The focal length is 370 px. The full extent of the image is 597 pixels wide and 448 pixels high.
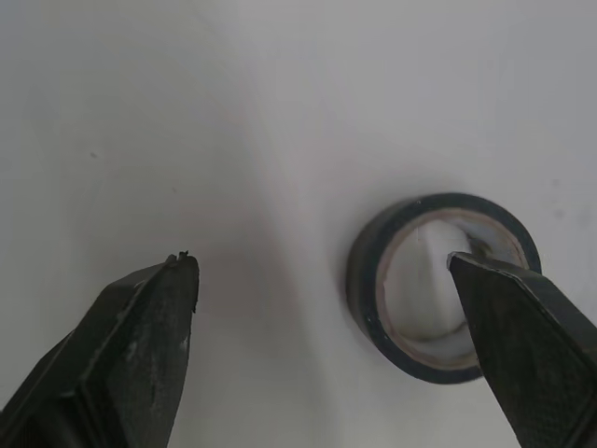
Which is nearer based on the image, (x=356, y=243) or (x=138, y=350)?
(x=138, y=350)

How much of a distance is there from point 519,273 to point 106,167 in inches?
4.05

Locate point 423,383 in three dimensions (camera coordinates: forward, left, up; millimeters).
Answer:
(103, -35, -45)

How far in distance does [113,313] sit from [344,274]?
0.062 metres

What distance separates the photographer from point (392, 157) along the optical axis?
10.4 centimetres

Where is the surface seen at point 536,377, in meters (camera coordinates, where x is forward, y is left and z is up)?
(0.065, -0.043, -0.027)

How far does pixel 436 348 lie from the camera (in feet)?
0.344

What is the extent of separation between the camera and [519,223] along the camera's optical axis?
4.00 inches

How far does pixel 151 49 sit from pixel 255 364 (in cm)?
9.0

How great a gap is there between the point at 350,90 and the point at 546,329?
7.5cm

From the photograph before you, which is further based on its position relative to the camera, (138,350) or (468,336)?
(468,336)

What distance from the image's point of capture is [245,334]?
3.99 inches

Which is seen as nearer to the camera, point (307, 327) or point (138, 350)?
point (138, 350)

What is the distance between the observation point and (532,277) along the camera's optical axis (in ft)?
0.232

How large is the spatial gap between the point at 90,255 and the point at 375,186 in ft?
0.260

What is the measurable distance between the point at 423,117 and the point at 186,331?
0.087 meters

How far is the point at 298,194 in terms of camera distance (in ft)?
0.338

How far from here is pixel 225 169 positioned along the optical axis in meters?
0.101

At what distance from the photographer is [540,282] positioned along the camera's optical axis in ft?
0.228

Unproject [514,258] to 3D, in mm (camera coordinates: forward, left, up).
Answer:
(100, -60, -9)

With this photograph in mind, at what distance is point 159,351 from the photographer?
0.070 metres
